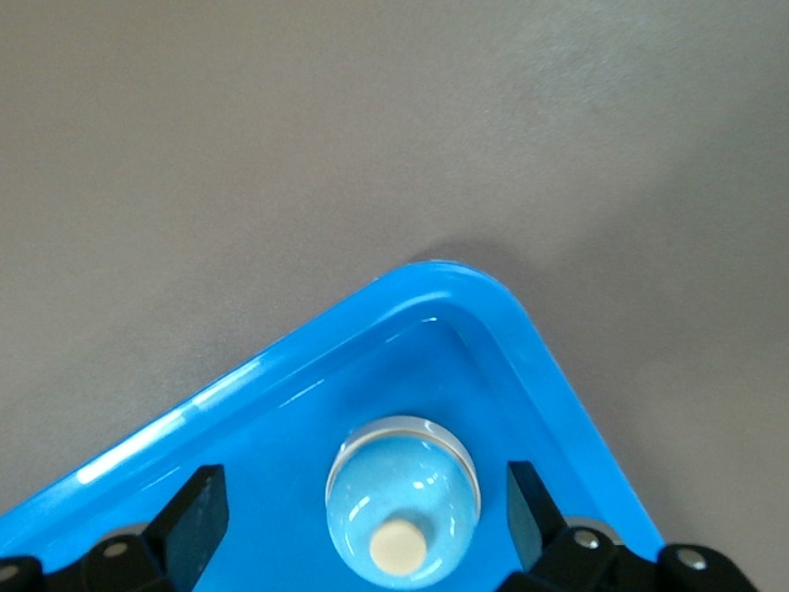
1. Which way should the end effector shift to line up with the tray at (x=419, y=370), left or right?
Right, that's it.
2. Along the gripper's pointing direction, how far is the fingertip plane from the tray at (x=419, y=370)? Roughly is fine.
Approx. 4 cm.
